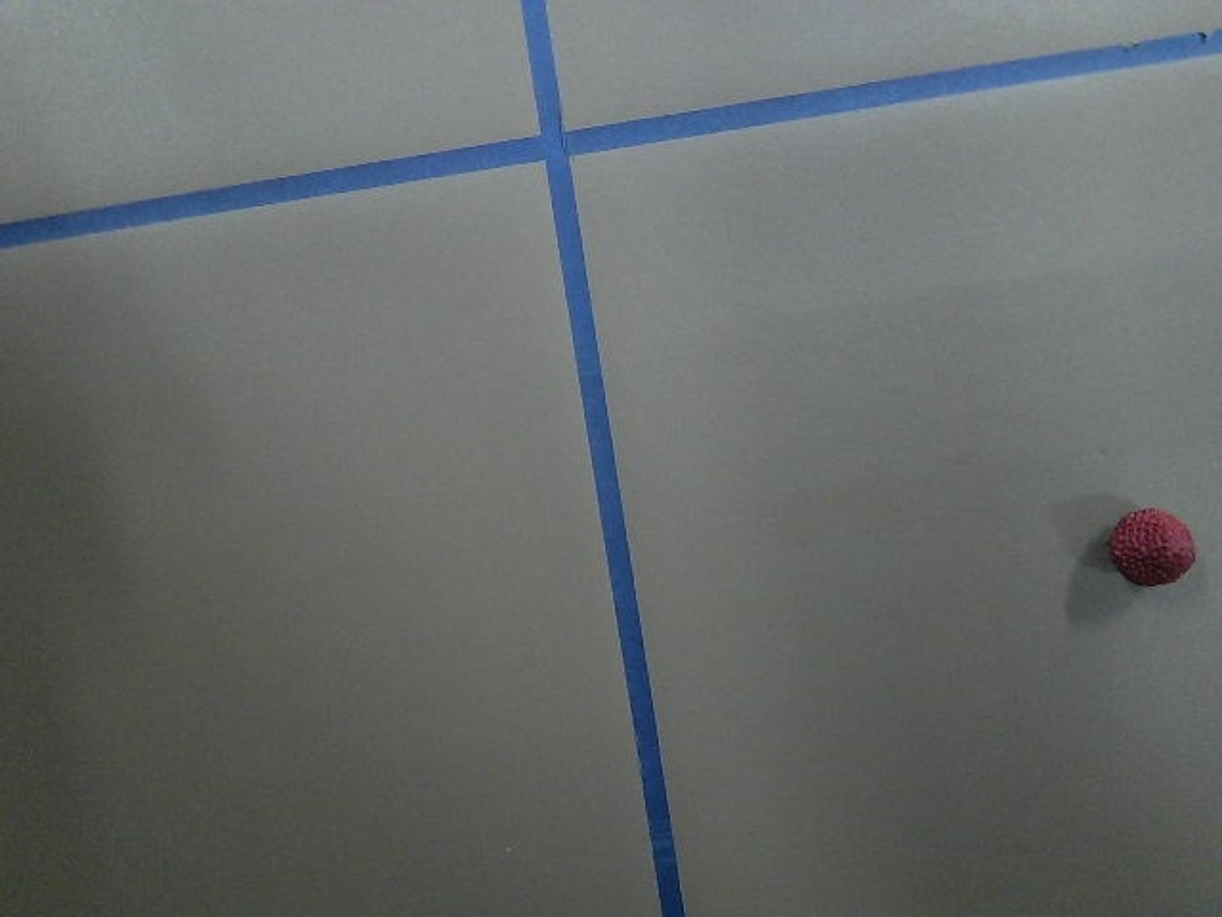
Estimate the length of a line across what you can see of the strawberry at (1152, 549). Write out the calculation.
Actual span: about 3.1 cm
Edges: (1152, 509), (1152, 587)
Apparent span = 587 - 509 = 78 px
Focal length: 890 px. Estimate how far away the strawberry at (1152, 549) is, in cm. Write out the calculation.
Depth = focal length * actual span / apparent span = 890 * 3.1 / 78 = 35.4 cm
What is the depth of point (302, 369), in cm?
37.0
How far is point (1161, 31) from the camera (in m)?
0.356
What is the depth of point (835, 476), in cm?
37.2
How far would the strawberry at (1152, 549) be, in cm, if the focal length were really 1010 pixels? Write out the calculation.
Depth = focal length * actual span / apparent span = 1010 * 3.1 / 78 = 40.1 cm
